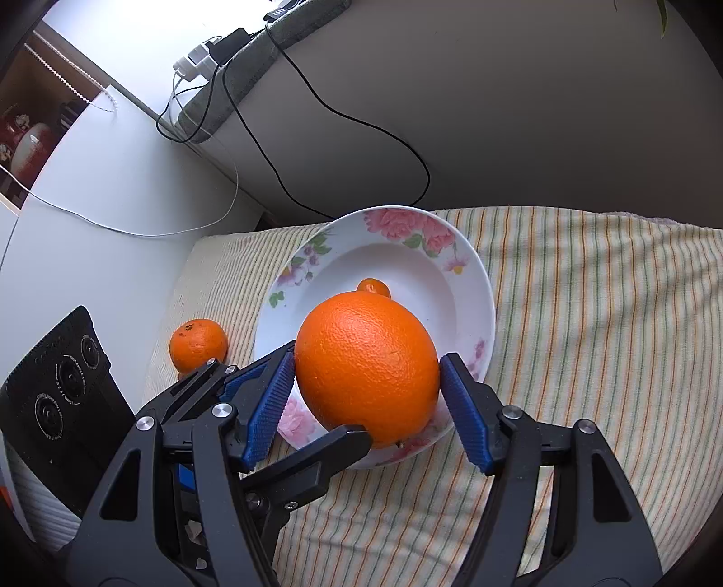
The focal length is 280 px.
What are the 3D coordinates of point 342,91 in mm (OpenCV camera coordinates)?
(-27, -240, 284)

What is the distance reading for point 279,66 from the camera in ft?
0.836

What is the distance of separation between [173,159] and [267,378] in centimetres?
56.7

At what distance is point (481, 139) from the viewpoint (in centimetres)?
29.7

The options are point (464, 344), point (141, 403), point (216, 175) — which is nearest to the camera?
point (464, 344)

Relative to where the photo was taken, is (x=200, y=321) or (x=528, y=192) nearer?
(x=200, y=321)

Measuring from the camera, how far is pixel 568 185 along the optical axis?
299 millimetres

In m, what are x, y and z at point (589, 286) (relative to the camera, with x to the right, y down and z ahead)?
(0.134, 0.001, 0.125)

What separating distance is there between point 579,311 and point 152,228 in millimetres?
618

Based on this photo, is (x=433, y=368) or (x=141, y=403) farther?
(x=141, y=403)

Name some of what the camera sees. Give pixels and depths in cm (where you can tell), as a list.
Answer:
- white flowered plate (466,289): 14.7 cm
- large orange (367,367): 9.7 cm
- small kumquat (373,287)

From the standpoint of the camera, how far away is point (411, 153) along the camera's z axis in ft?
1.186

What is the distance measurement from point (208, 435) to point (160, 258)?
52.2 cm

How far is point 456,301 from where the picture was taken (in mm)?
152

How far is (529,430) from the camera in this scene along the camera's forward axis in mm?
61

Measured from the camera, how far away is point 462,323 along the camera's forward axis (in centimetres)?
14.5

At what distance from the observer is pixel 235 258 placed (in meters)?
0.346

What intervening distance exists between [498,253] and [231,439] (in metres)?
0.177
